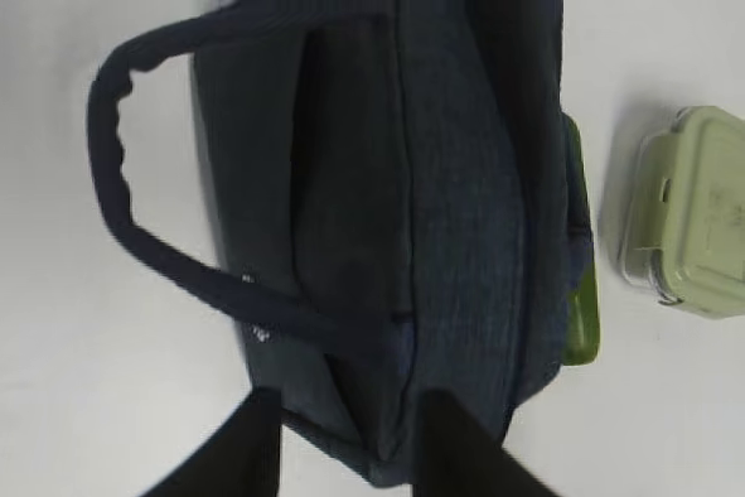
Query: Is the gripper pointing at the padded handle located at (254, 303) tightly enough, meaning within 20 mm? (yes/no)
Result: No
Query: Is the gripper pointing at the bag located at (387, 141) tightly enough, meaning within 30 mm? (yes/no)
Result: No
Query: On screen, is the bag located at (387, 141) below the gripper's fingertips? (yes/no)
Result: No
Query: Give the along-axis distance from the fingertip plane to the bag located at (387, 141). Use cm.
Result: Around 11.3 cm
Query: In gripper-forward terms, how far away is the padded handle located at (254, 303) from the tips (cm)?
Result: Around 11.1 cm
